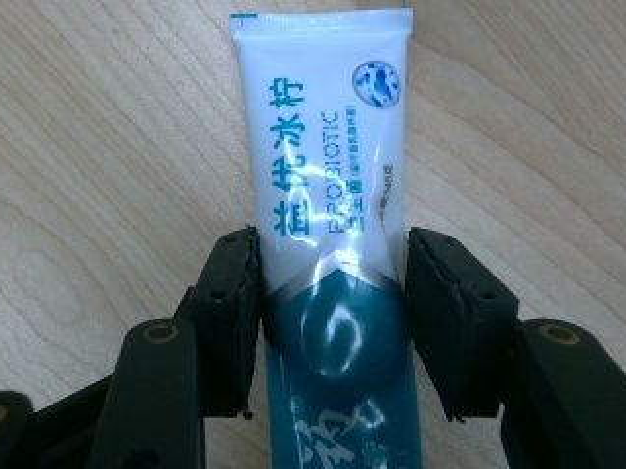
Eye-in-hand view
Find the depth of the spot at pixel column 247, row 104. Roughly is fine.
4 inches
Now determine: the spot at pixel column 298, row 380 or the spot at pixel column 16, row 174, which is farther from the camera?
the spot at pixel column 16, row 174
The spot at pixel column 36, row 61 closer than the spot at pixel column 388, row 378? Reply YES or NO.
NO
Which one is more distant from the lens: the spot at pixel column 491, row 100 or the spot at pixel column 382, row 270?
the spot at pixel column 491, row 100
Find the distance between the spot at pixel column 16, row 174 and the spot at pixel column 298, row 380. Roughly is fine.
4 inches
